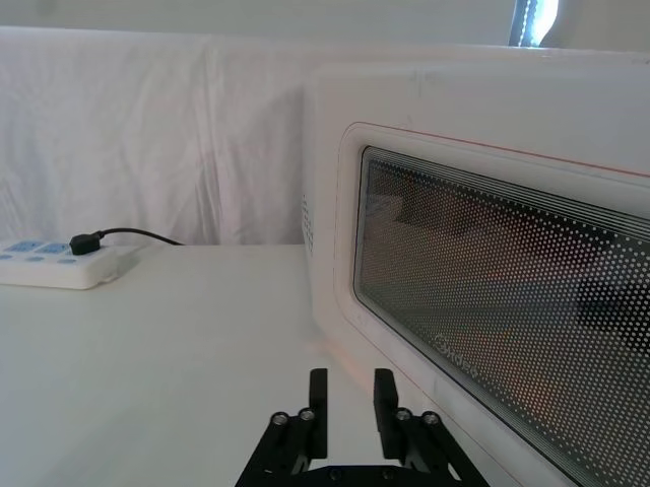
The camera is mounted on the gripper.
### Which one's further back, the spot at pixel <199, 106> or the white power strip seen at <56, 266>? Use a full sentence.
Of the spot at pixel <199, 106> and the white power strip seen at <56, 266>, the one farther from the camera is the spot at pixel <199, 106>.

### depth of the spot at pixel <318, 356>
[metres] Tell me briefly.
The spot at pixel <318, 356> is at a depth of 0.376m.

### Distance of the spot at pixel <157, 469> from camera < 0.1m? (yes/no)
no

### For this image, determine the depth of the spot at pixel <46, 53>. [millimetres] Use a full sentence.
Measured from the camera, the spot at pixel <46, 53> is 573mm away.

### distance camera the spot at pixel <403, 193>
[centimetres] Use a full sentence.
The estimated depth of the spot at pixel <403, 193> from the camera is 24.9cm.

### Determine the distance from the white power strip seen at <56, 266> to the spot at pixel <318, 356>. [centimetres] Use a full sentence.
A string stretched from the white power strip seen at <56, 266> to the spot at pixel <318, 356> would measure 33.9cm.

